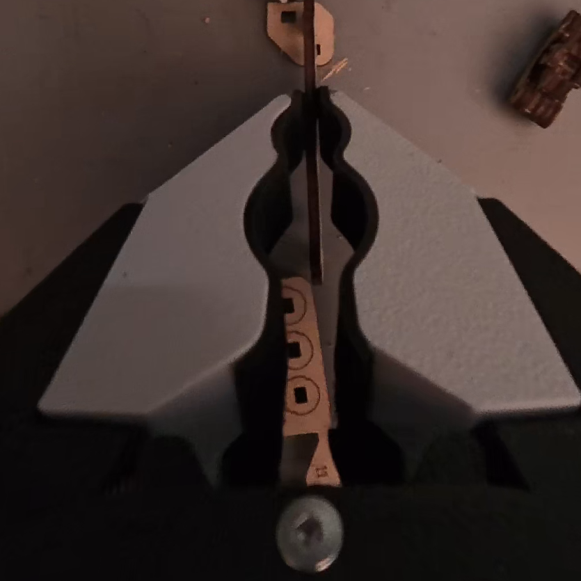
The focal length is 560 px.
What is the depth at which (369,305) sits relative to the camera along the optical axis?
0.079 m

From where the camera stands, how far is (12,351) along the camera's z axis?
0.077m

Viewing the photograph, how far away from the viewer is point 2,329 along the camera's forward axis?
0.261 ft

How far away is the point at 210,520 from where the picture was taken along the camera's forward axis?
5.9 cm

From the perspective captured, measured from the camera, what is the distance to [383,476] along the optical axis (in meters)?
0.175

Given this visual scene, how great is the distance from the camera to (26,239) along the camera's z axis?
6.60 inches

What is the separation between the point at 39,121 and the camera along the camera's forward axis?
0.524 feet

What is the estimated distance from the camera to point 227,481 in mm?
178
